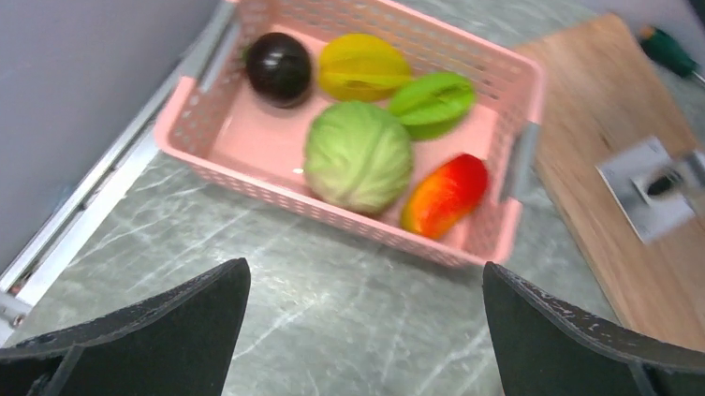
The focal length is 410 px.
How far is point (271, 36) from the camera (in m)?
0.37
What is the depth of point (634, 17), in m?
0.52
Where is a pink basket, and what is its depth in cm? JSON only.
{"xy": [238, 139], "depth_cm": 39.7}
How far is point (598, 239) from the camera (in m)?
0.44
